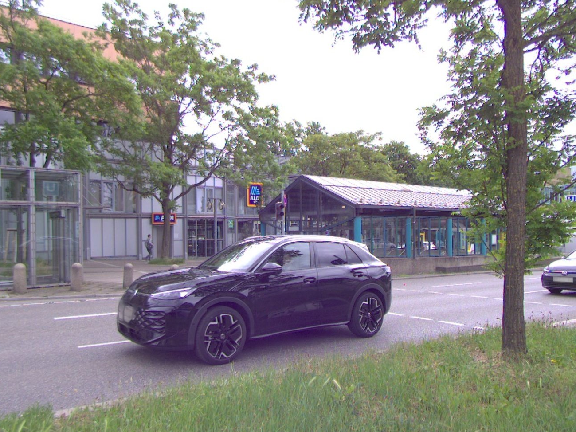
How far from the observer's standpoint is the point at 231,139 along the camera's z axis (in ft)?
88.2

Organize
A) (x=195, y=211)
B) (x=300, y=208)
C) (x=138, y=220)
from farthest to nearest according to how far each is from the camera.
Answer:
(x=195, y=211), (x=138, y=220), (x=300, y=208)

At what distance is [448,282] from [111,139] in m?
18.7

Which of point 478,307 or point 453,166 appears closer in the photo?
point 453,166

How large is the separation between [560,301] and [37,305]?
484 inches

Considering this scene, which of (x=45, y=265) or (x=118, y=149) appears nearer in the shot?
(x=45, y=265)

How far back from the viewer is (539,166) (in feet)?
16.0

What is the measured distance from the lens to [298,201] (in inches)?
843

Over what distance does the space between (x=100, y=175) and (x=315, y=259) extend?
24.6 meters

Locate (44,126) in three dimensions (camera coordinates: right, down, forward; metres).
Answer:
(-8.35, -2.95, 14.83)

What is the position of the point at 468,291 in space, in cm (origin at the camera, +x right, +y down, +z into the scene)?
(508, 204, 1238)

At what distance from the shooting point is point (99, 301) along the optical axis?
423 inches

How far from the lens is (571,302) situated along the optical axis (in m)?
10.2

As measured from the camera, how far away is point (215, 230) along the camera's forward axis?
90.5 feet

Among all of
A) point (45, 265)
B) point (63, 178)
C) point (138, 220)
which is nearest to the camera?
point (63, 178)

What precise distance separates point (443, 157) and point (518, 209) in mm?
890

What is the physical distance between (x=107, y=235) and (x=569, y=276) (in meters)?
25.0

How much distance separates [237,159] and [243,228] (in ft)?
53.0

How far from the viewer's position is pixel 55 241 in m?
14.0

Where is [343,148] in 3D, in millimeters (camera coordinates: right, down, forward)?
(3837, -4473, 30644)

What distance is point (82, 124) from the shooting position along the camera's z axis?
60.2ft

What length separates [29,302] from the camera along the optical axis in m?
10.5

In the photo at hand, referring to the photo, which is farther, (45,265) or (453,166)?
(45,265)
